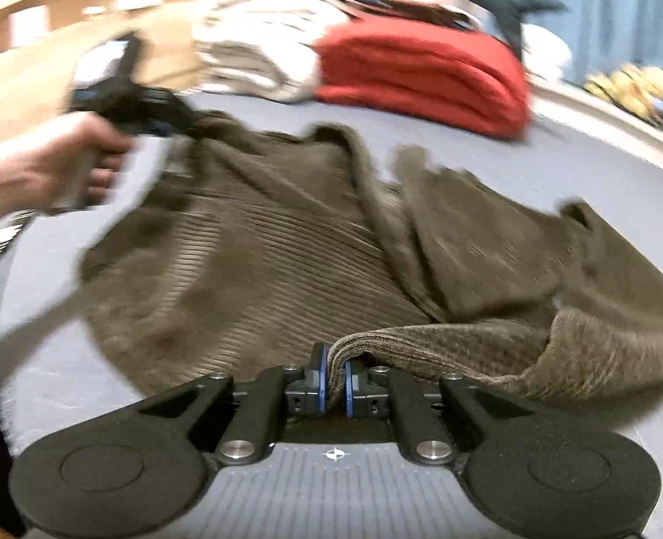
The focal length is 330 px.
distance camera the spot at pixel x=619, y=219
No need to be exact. Around 43 cm.
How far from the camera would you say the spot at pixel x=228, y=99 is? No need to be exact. Around 97 cm.
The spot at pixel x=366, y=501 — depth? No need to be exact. Around 4 cm.
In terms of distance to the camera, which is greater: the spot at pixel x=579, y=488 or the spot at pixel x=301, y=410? The spot at pixel x=301, y=410.
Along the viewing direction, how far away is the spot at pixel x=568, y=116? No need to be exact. Around 91 cm.
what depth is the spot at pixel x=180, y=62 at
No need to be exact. Around 96 cm.
